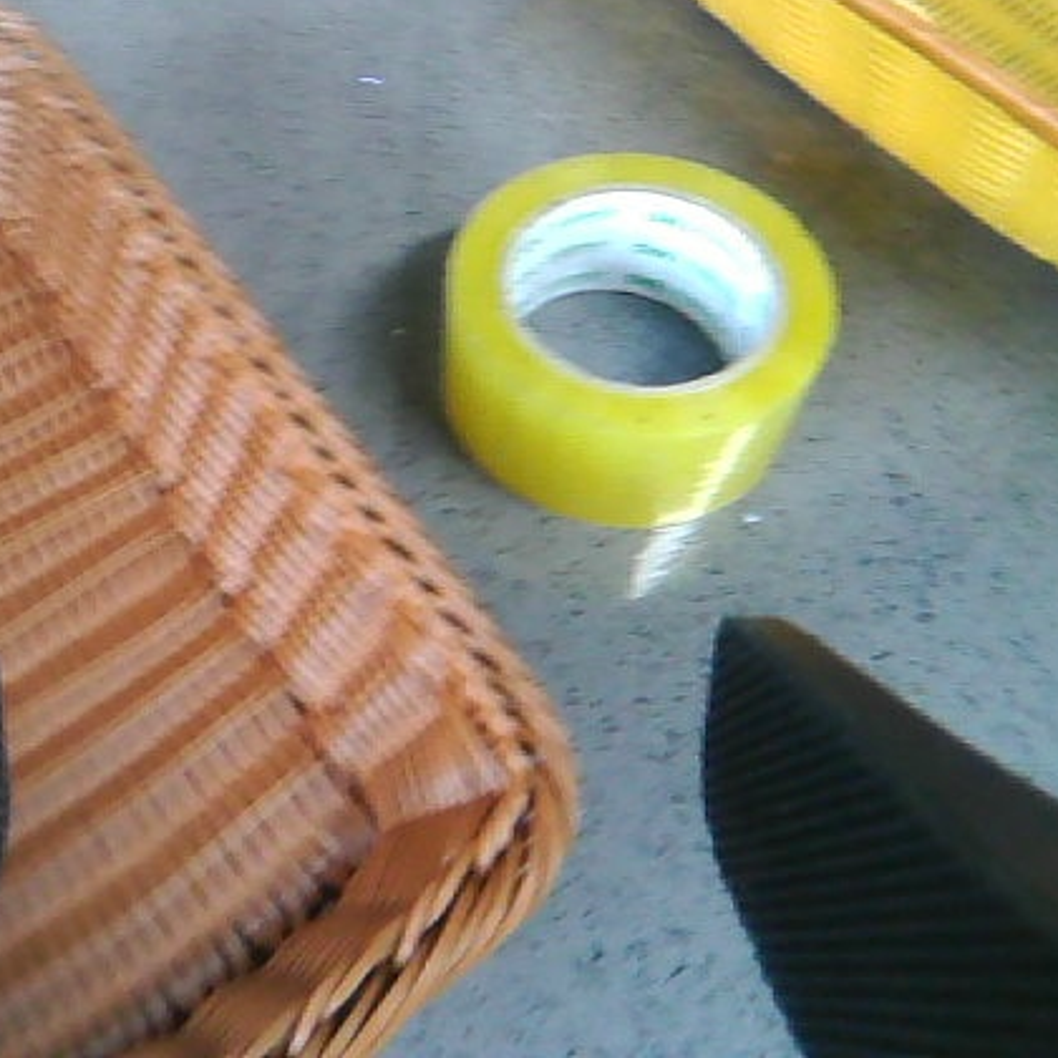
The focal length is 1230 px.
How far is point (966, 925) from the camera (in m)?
0.073
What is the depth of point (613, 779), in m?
0.329
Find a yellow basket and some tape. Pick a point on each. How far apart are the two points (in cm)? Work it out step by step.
Yellow basket: pixel (1003, 94), depth ≈ 38.8 cm
Tape: pixel (673, 233), depth ≈ 39.5 cm
Offset across the image ≈ 10.9 cm
Depth offset = 39.5 - 38.8 = 0.7 cm
Distance = √(offset across the image² + depth offset²) = √(10.9² + 0.7²) = 10.9 cm
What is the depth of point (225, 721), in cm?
32.4
